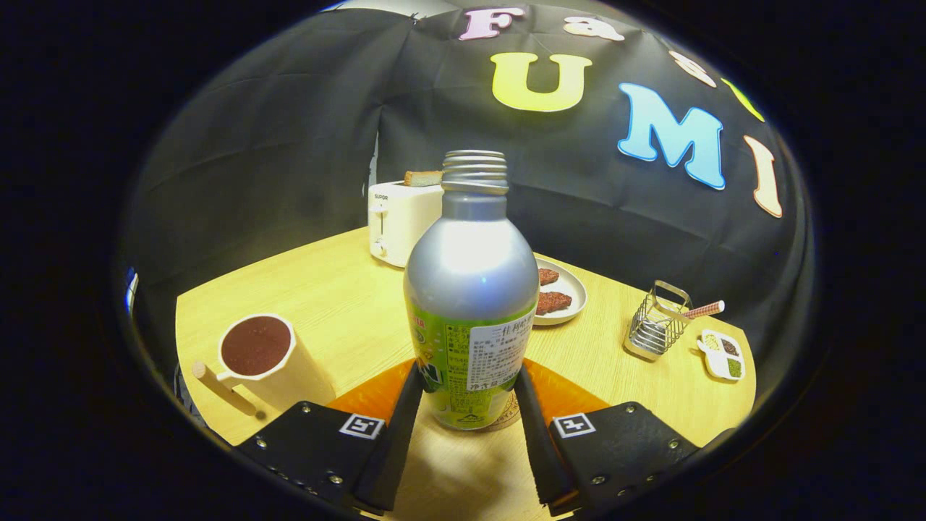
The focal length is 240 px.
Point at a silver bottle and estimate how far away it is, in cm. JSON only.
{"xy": [470, 289], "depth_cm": 8.1}
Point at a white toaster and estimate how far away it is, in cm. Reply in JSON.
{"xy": [399, 216], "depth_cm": 39.5}
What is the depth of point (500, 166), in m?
0.083
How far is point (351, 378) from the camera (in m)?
0.219
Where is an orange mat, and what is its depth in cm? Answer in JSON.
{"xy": [362, 396], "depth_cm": 9.1}
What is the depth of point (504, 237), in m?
0.088
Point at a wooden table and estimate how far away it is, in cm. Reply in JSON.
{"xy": [325, 289], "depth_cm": 37.6}
